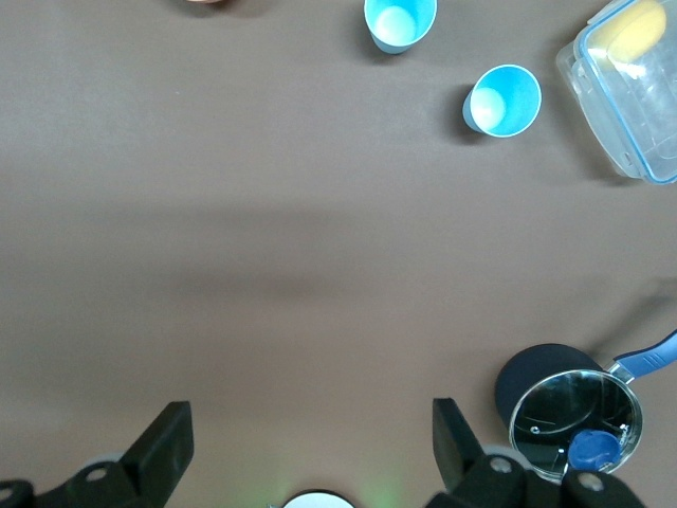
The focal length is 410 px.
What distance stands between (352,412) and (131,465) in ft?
1.885

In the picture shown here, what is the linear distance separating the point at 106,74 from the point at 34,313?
15.23 inches

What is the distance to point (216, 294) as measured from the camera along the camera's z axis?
0.614 metres

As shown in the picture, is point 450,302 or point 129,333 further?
point 129,333

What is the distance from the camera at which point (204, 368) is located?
645 mm

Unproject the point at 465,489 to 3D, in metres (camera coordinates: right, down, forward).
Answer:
(0.029, 0.055, 0.095)

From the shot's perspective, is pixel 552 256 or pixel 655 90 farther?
pixel 552 256

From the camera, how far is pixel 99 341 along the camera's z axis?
64.5cm

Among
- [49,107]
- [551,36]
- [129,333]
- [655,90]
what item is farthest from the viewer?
[129,333]

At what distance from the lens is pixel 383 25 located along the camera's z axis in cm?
50.8

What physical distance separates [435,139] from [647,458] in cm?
60.1

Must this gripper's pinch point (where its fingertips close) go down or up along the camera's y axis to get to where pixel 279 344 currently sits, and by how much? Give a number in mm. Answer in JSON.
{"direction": "down", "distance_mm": 76}

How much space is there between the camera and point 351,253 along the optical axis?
58.8 centimetres

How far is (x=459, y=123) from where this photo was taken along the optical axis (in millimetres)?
539

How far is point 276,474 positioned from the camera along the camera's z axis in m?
0.686

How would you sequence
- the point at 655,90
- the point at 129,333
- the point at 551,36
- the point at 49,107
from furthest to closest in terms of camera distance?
the point at 129,333
the point at 49,107
the point at 551,36
the point at 655,90

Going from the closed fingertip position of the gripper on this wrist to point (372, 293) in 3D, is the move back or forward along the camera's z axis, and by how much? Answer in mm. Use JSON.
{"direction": "forward", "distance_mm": 436}

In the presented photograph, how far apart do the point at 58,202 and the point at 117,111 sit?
0.540 feet

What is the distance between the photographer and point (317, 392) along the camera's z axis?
2.113ft

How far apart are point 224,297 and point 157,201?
17.0cm

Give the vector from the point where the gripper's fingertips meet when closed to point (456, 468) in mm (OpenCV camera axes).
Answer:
(44, 2, -46)

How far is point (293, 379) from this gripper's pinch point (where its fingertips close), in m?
0.500

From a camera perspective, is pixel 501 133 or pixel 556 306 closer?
pixel 501 133

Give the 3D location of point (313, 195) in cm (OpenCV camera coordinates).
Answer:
(-3.8, -8.4, 57.1)

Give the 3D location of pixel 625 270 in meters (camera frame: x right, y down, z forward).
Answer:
(0.401, 0.021, 0.571)

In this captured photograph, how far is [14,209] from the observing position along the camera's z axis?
0.599 metres

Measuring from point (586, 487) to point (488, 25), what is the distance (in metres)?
0.554
